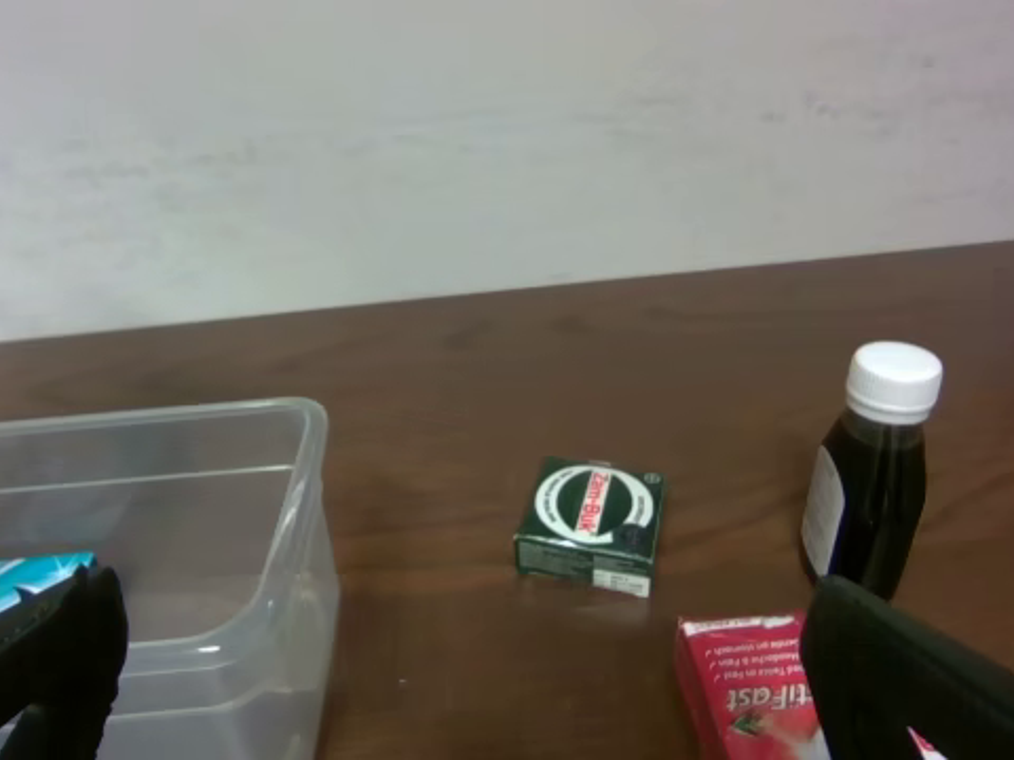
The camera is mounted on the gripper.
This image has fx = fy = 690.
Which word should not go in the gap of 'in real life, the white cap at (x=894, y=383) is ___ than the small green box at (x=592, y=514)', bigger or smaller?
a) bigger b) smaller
a
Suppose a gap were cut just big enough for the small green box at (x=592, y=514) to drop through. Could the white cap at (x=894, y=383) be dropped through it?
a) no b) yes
b
